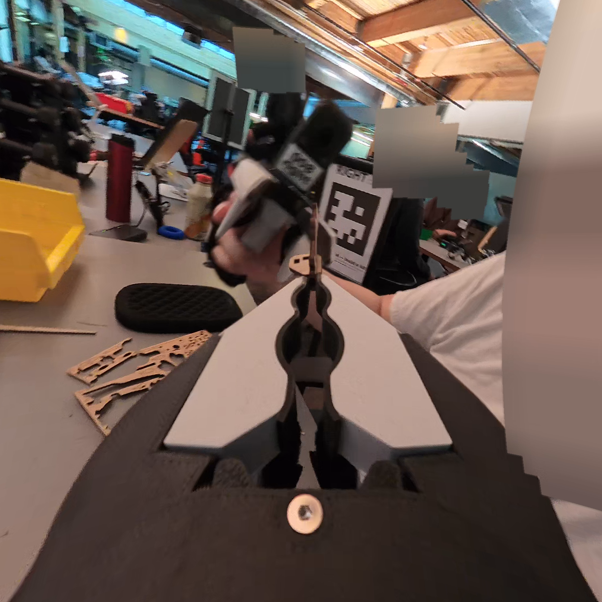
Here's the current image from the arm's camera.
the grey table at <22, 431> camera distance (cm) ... 26.7
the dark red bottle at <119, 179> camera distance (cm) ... 80.9
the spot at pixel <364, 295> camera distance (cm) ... 49.0
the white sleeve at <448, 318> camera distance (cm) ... 39.2
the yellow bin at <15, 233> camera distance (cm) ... 36.2
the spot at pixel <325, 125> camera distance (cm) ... 27.6
